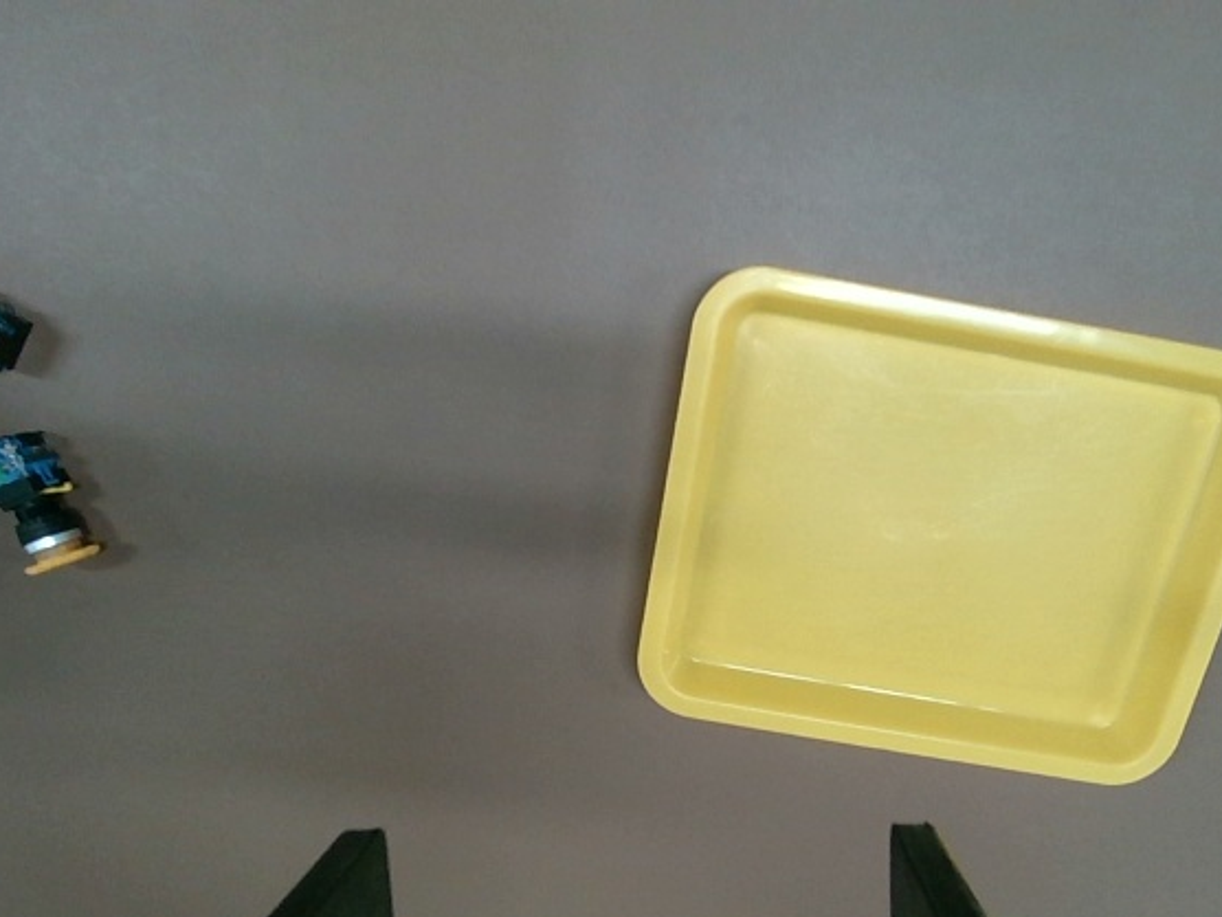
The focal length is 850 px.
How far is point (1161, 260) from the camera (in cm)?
46.0
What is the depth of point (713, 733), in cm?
54.8
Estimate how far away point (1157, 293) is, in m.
0.465
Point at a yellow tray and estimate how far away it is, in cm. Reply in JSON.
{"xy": [959, 528], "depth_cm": 50.6}
